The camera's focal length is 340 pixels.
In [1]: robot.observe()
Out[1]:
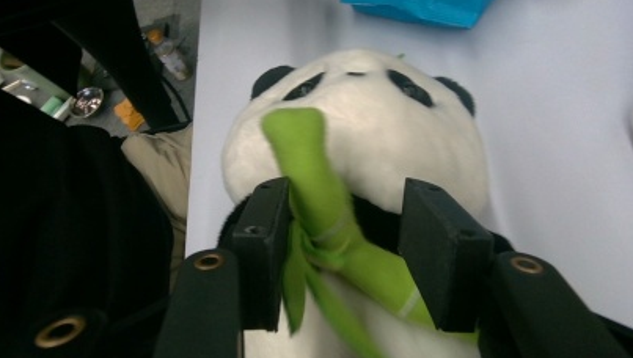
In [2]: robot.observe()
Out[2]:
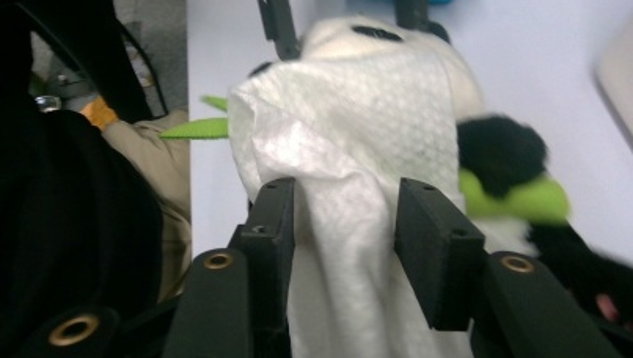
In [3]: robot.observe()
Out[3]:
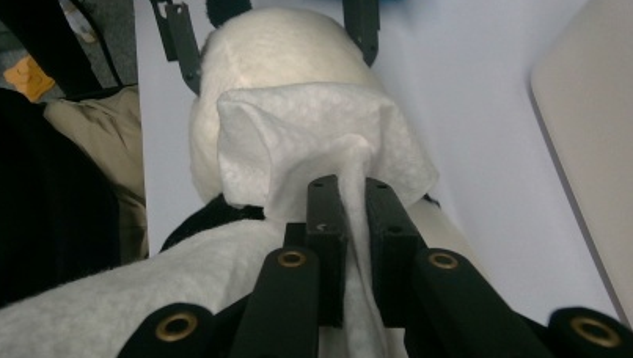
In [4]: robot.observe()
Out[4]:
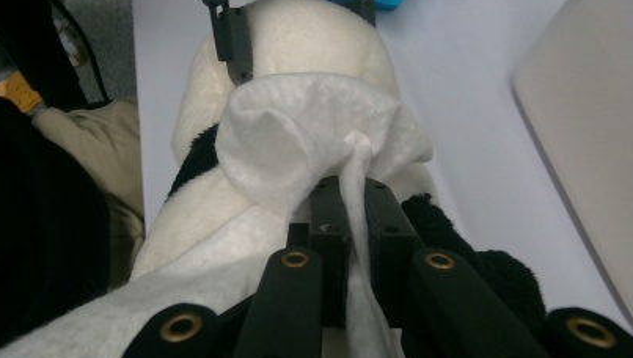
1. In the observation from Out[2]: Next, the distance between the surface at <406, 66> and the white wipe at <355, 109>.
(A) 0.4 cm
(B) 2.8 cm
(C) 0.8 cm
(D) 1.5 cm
(B)
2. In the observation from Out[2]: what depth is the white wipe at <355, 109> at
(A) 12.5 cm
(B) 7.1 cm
(A)
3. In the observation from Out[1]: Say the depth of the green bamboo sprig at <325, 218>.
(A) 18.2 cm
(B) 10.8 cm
(B)
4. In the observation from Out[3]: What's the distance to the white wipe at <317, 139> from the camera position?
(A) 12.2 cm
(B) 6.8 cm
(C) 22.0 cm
(A)
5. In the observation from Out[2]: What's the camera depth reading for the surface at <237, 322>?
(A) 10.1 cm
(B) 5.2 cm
(B)
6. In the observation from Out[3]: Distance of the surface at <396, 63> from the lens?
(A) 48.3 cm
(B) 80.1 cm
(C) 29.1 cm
(C)
